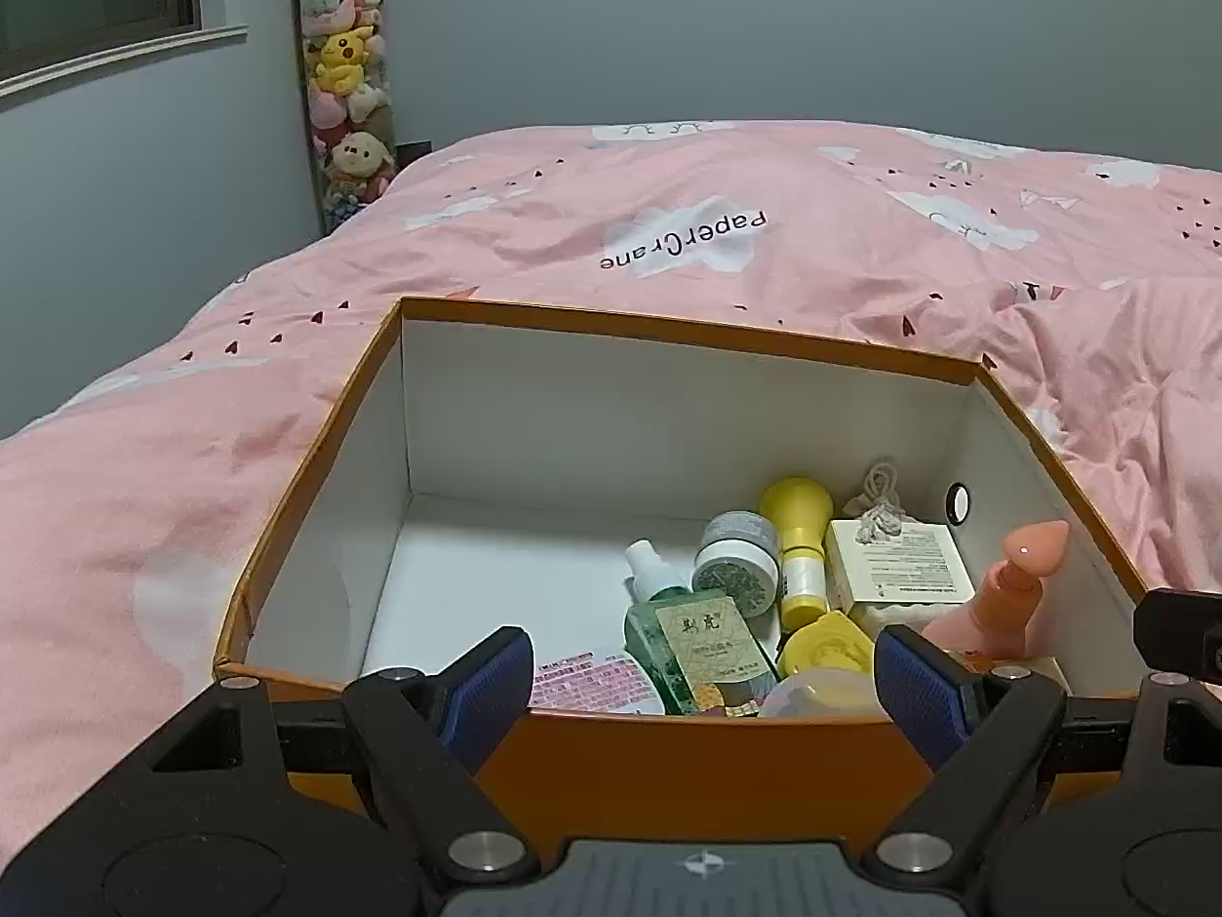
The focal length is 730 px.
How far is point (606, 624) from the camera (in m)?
0.32
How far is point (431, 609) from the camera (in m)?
0.31
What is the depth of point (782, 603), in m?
0.34
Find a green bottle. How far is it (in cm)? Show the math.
Pixel: (690, 640)
Edges: (640, 663), (734, 604)
Span in pixels = √((734 - 640)² + (663 - 604)²) = 111 px
True span ≈ 4.7 cm
Distance = focal length × true span / span in pixels = 730 × 4.7 / 111 = 30.9 cm
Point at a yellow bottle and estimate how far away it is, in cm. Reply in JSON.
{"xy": [799, 507], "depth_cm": 36.8}
